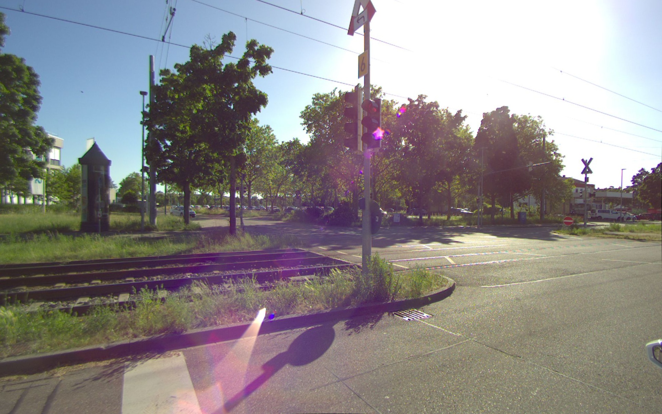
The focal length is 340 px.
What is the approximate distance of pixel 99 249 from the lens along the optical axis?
407 inches

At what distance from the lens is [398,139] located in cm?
3361

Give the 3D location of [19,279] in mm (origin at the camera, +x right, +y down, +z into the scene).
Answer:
(-6685, 1434, 7233)

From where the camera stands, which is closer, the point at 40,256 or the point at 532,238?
the point at 40,256

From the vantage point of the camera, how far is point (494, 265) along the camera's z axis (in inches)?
358

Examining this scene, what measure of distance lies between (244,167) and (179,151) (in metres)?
13.1

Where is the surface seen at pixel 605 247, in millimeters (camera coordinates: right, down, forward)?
(11300, 1496, 14092)

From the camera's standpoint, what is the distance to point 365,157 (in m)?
5.97

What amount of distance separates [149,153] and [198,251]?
49.6ft

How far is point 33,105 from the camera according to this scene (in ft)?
68.8

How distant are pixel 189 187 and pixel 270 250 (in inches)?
775

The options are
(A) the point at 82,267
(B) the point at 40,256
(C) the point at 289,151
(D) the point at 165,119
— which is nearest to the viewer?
(A) the point at 82,267

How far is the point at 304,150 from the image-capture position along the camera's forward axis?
35454 millimetres

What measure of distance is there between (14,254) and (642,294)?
48.3ft

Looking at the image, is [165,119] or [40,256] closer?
[40,256]

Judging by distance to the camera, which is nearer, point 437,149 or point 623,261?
point 623,261

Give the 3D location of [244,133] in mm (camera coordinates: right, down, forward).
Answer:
(-3345, -2736, 12744)

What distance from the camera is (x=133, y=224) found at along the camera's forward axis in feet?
73.4

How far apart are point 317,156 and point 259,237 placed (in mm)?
21076

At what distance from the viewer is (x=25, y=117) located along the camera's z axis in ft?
68.1

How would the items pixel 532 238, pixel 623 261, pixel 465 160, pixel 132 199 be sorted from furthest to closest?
pixel 132 199 → pixel 465 160 → pixel 532 238 → pixel 623 261

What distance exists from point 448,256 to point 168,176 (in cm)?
2184

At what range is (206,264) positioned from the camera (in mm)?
9061
